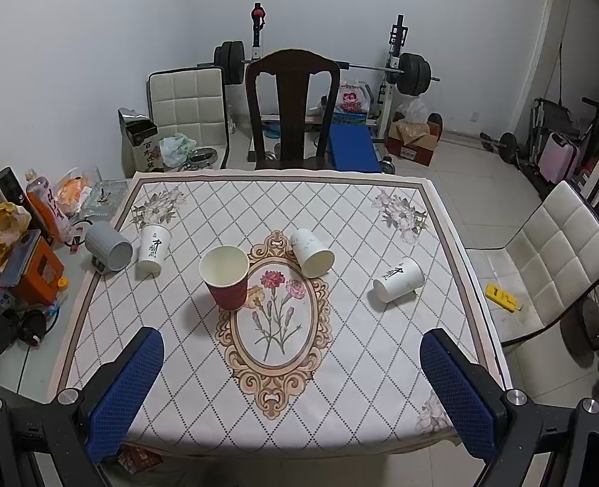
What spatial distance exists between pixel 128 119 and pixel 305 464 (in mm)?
1593

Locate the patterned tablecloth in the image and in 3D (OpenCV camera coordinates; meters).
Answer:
[344,383], at (0.080, 0.245, 0.500)

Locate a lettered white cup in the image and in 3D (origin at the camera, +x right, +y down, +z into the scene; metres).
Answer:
[398,280], at (0.193, 0.072, 0.583)

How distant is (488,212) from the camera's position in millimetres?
1990

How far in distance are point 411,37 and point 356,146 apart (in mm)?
1152

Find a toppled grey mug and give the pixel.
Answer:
(111,247)

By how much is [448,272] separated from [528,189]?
249.0 centimetres

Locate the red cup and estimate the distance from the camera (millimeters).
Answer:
(227, 277), 523 millimeters

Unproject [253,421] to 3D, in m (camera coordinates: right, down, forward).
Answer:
(-0.075, 0.294, 0.446)

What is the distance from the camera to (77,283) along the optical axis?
0.596 metres

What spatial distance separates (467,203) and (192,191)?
197.3 cm

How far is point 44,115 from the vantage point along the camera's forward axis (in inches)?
24.91

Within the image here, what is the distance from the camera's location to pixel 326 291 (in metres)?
0.627

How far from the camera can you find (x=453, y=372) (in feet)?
0.287

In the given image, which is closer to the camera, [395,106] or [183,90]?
[183,90]

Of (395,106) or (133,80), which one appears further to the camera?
(395,106)

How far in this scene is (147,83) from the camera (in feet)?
4.301

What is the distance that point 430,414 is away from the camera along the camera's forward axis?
45.7 centimetres

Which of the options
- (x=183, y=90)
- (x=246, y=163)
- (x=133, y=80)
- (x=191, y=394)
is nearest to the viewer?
(x=191, y=394)

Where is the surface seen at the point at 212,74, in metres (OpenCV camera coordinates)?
(-0.424, -0.833, 1.316)

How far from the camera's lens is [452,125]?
2614 millimetres
